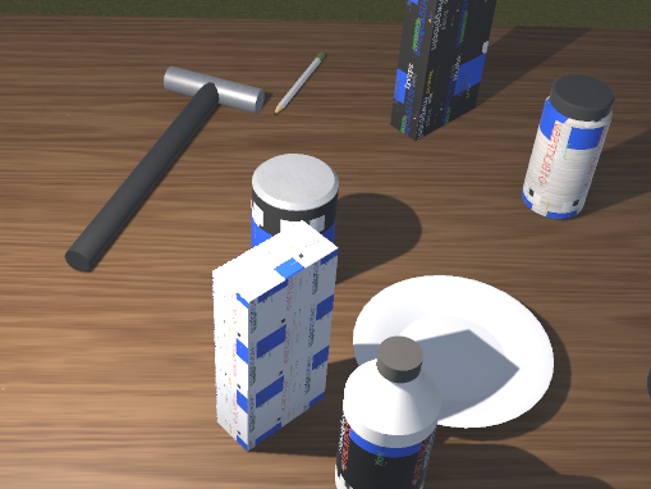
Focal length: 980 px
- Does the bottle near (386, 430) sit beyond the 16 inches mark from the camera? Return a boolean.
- true
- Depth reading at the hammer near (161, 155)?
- around 38.7 inches
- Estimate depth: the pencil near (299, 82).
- around 44.0 inches
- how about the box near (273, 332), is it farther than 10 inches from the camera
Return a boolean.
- true
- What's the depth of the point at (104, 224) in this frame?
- around 35.5 inches
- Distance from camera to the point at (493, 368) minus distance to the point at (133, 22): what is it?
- around -14.8 inches
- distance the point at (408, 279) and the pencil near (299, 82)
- around 13.2 inches
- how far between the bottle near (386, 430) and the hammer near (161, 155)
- around 17.4 inches
